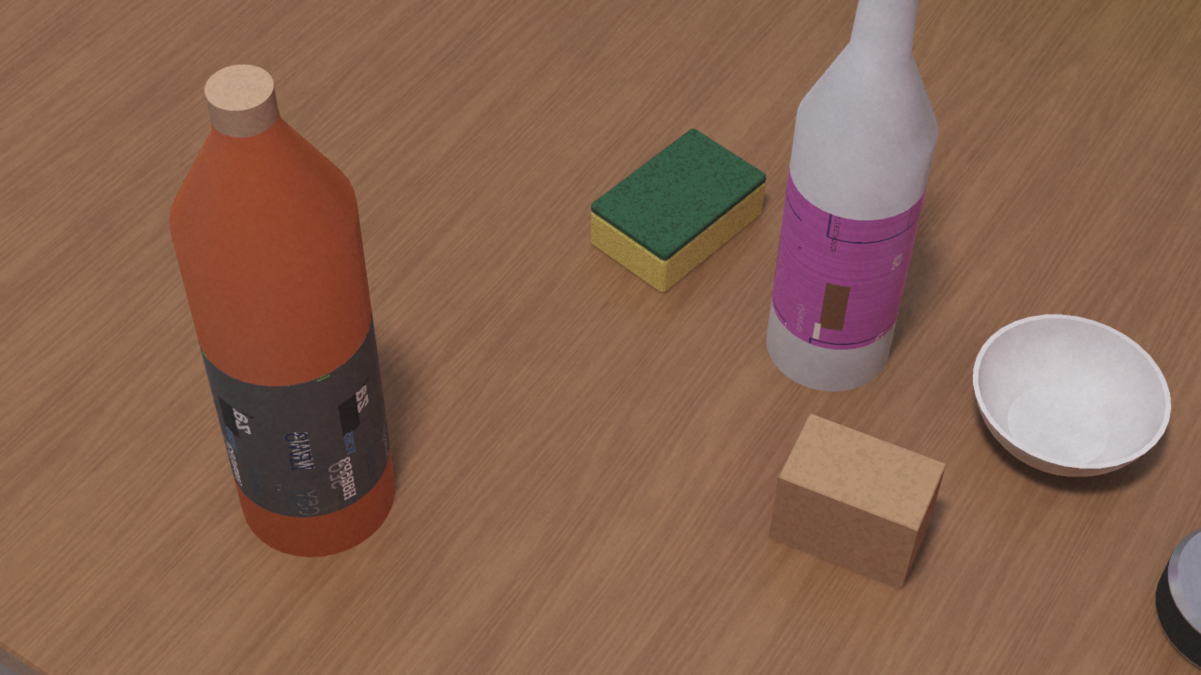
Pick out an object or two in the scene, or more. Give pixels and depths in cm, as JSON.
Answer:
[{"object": "box", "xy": [855, 501], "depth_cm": 92.6}, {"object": "bottle", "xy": [284, 323], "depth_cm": 81.7}]

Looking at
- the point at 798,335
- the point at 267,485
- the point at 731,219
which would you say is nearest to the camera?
the point at 267,485

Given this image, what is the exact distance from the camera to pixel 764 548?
97.8 centimetres

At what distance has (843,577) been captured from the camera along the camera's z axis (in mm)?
967

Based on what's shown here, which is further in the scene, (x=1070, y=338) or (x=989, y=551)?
(x=1070, y=338)

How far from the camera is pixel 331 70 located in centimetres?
122.9

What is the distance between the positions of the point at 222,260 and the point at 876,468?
1.216 feet

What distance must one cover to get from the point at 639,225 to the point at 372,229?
17.9cm

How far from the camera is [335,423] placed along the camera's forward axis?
88.8cm

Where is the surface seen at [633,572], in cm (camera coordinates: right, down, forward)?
(1.9, 13.1, 96.7)

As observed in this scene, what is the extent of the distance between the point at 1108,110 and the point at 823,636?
0.48 metres

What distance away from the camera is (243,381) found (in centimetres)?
85.3

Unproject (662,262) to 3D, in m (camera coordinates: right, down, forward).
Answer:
(0.039, -0.047, 1.077)

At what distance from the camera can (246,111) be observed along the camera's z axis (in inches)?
29.57

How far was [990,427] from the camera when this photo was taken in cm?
99.1

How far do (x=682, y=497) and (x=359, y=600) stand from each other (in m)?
0.19

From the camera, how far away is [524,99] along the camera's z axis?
1.21 m

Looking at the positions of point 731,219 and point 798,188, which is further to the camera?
point 731,219
